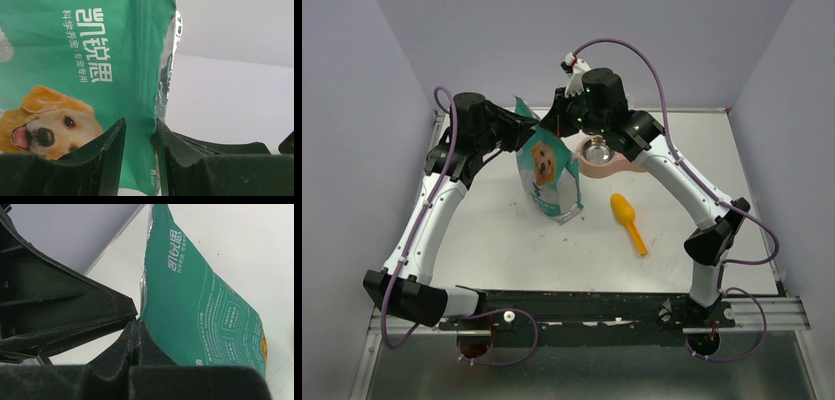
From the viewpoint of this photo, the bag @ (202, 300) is 207 mm away.
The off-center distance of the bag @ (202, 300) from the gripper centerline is 58 mm right.
